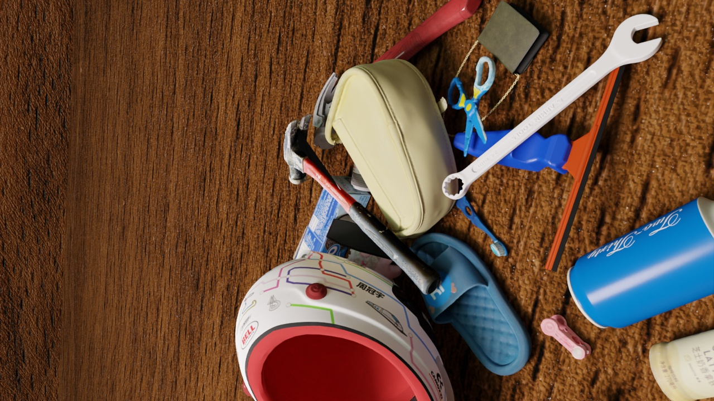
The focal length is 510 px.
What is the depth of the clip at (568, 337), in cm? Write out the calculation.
Opposite edges: (545, 318), (584, 357)
True size parallel to the image plane ≈ 6.2 cm
Size in pixels = √((584 − 545)² + (357 − 318)²) = 55 px
Distance = focal length × true size ÷ size in pixels = 510 × 6.2 ÷ 55 = 57.5 cm
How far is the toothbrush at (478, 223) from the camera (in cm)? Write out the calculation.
Opposite edges: (459, 199), (504, 256)
True size parallel to the image plane ≈ 9.5 cm
Size in pixels = √((504 − 459)² + (256 − 199)²) = 73 px
Distance = focal length × true size ÷ size in pixels = 510 × 9.5 ÷ 73 = 66.4 cm
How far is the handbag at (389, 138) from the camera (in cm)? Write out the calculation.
Opposite edges: (347, 69), (449, 210)
True size parallel to the image plane ≈ 23.7 cm
Size in pixels = √((449 − 347)² + (210 − 69)²) = 174 px
Distance = focal length × true size ÷ size in pixels = 510 × 23.7 ÷ 174 = 69.5 cm
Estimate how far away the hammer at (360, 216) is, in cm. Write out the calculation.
Opposite edges: (289, 123), (426, 294)
True size parallel to the image plane ≈ 30.8 cm
Size in pixels = √((426 − 289)² + (294 − 123)²) = 219 px
Distance = focal length × true size ÷ size in pixels = 510 × 30.8 ÷ 219 = 71.7 cm
